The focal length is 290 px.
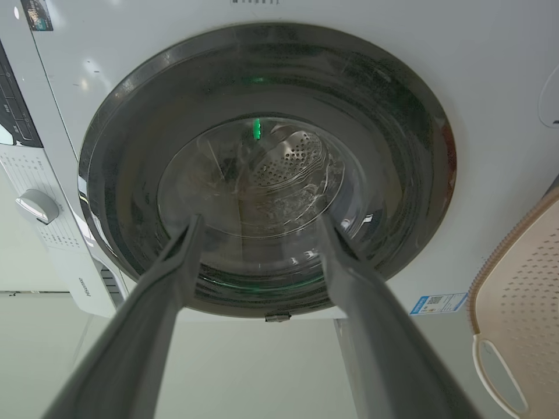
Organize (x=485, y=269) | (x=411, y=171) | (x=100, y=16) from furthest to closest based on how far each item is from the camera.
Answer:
(x=485, y=269)
(x=411, y=171)
(x=100, y=16)

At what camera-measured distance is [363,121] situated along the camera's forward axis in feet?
1.032

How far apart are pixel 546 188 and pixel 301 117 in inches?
17.45

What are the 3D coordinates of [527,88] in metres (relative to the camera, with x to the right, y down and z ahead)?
(0.312, -0.152, 0.370)

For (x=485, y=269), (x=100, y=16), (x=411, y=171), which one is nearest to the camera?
(x=100, y=16)

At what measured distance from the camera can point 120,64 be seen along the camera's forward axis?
0.286 metres

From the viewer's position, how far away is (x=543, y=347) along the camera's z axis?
1.515ft

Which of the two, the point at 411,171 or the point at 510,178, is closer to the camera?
the point at 411,171

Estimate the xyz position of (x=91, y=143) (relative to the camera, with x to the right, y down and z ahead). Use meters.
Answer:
(-0.205, -0.072, 0.293)

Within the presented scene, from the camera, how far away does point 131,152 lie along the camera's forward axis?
1.013ft

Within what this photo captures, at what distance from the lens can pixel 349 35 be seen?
289mm

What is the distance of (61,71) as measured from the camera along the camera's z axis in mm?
288

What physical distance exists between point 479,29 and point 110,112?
0.408 m

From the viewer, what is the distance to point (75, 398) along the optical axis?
5.2 cm

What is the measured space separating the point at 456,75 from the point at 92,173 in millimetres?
441

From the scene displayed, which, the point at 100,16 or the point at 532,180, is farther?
the point at 532,180

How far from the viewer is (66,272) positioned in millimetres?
480

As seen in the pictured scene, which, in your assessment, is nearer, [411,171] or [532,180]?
[411,171]

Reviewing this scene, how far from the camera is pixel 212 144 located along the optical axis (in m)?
0.373

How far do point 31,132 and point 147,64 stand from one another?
19.8 cm

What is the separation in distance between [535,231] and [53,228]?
0.693 metres

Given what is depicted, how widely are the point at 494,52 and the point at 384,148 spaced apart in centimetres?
16.9

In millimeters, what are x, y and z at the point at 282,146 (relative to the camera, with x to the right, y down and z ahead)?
(3, -89, 404)
